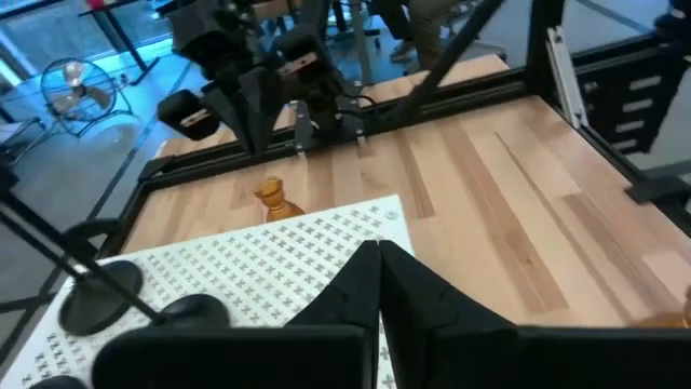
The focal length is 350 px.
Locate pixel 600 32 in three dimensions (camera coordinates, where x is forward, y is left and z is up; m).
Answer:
(2.392, -1.751, 1.147)

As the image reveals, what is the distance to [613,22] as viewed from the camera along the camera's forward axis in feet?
8.044

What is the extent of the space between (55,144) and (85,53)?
132.9 centimetres

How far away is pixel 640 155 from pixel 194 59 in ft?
2.720

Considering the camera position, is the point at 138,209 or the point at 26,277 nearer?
the point at 138,209

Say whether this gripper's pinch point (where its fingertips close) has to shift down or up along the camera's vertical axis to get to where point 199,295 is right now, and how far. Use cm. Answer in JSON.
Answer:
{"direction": "down", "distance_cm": 5.7}

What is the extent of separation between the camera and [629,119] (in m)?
0.647

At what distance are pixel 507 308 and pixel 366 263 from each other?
33.2 cm

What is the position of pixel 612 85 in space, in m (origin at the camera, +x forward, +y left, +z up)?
(0.607, -0.465, 0.198)

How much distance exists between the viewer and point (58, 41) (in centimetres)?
412.2

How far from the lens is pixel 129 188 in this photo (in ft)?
8.606

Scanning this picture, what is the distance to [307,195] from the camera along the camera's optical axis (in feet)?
1.892

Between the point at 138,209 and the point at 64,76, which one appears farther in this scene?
the point at 64,76

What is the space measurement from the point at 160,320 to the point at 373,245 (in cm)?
20.2

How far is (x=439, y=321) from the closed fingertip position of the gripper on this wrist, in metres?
0.050

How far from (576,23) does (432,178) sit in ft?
9.550

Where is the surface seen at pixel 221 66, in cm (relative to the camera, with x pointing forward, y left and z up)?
(36.1, 13.1, 13.7)

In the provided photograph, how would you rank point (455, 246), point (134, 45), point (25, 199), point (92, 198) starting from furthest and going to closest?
point (134, 45) > point (25, 199) > point (92, 198) > point (455, 246)

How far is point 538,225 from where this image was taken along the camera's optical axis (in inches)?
16.64

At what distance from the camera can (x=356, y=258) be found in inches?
3.59

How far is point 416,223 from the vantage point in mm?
475

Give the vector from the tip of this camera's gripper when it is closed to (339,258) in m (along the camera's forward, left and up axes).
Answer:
(0.169, 0.017, -0.029)

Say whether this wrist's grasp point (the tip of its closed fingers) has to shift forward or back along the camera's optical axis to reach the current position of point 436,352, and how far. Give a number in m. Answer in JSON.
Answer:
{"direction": "back", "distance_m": 0.053}

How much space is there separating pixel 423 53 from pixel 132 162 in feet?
8.226

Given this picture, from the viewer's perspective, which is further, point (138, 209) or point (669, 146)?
point (669, 146)

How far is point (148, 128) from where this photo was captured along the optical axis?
3.281 m

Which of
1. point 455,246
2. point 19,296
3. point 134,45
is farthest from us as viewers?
point 134,45
